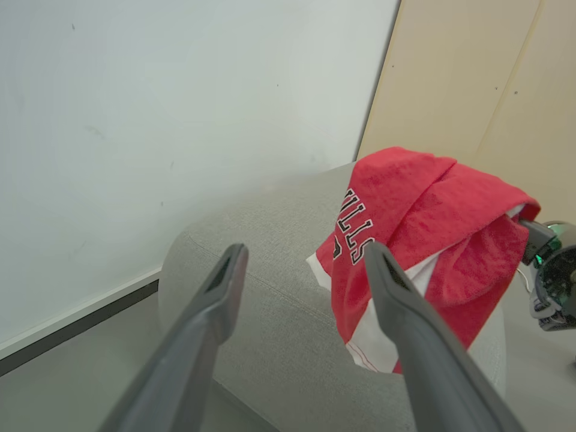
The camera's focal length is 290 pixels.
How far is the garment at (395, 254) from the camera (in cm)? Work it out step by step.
Real size ≈ 11.9 cm
Endpoints: (335, 223), (495, 305)
Apparent size = √((495 - 335)² + (305 - 223)²) = 180 px
Distance from the camera = focal length · real size / apparent size = 290 · 11.9 / 180 = 19.2 cm
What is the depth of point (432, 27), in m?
1.281
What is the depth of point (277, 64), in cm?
84.7
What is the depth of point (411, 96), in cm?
142.3
